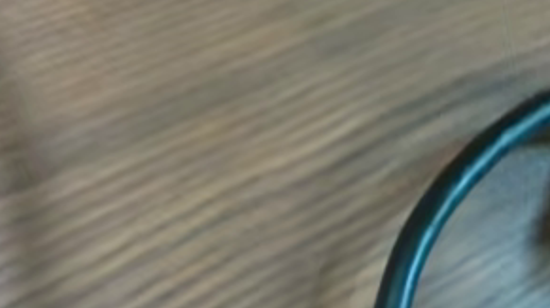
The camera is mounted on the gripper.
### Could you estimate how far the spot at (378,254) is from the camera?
Approx. 11.1 centimeters.

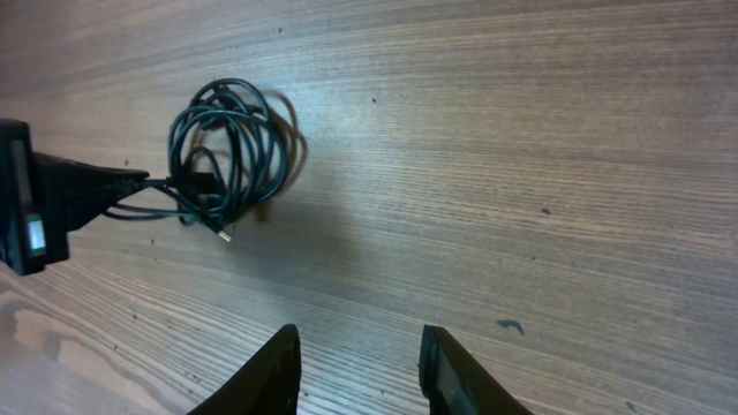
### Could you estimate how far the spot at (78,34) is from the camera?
Approx. 50.5 centimeters.

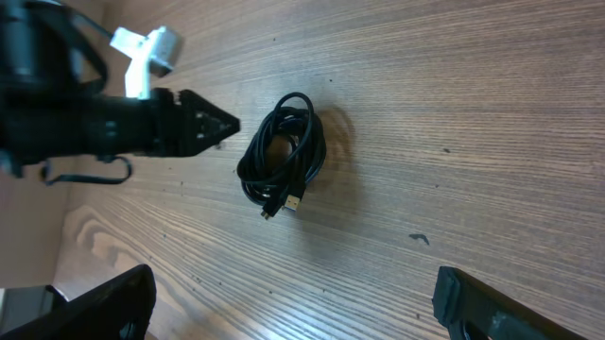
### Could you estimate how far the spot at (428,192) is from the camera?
Approx. 28.6 centimeters.

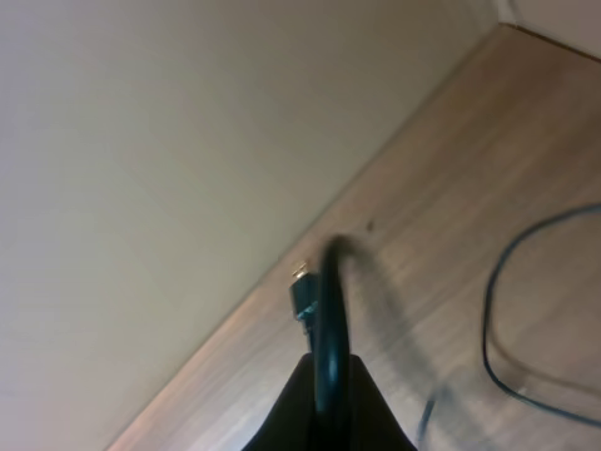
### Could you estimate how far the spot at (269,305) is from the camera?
Approx. 67.3 centimeters.

